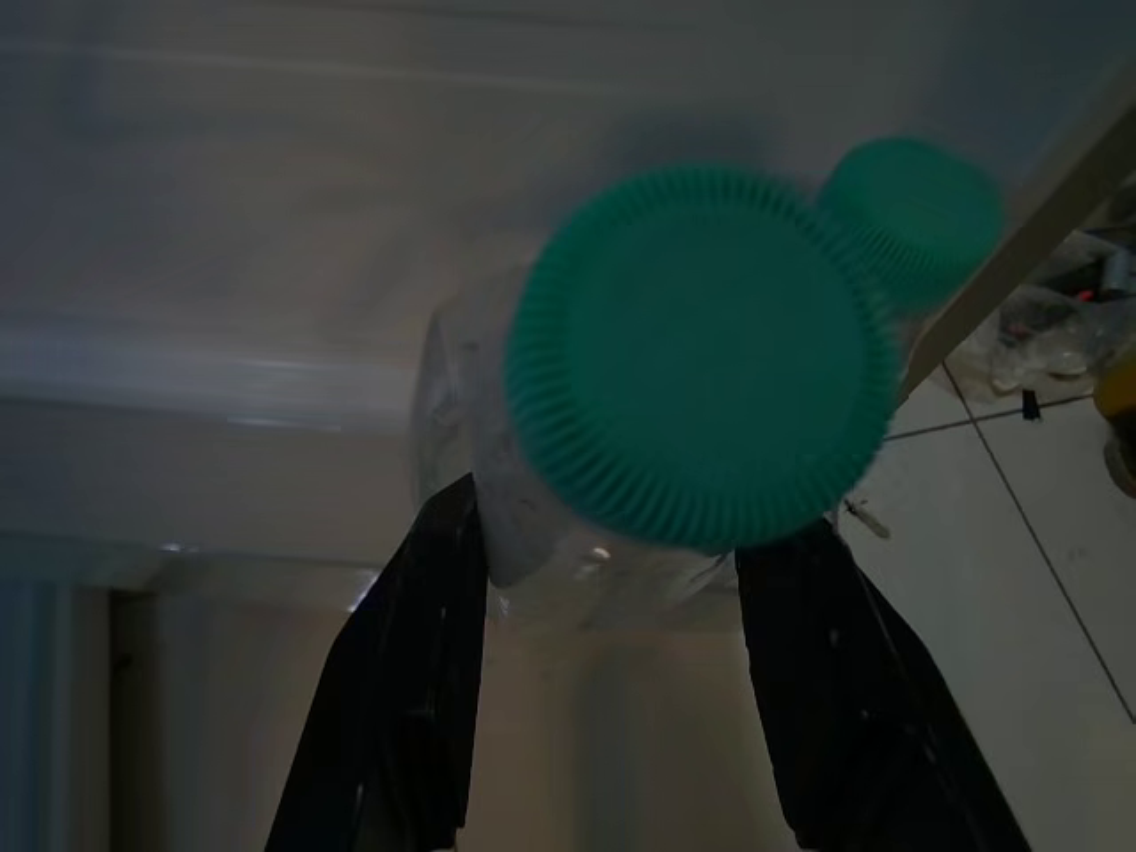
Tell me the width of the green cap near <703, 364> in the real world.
3.5 cm
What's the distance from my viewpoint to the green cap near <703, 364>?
6.2 cm
